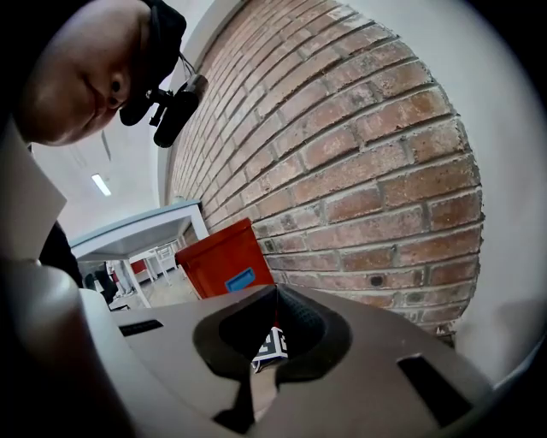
Is the box at pixel <224, 257> less than 0.7 m from the camera? Yes or no?
Yes
How far is pixel <336, 287> from where the picture was taken, in m?
0.285
Is pixel <353, 295> at less than 0.2 m from the camera? Yes or no?
No
Depth reading at pixel <220, 174>, in m?
0.475
Which one's further back, pixel <353, 138> or pixel <208, 158>?
pixel <208, 158>
Would pixel <348, 121> be farther from the viewpoint than pixel <233, 275>? Yes or no?
No
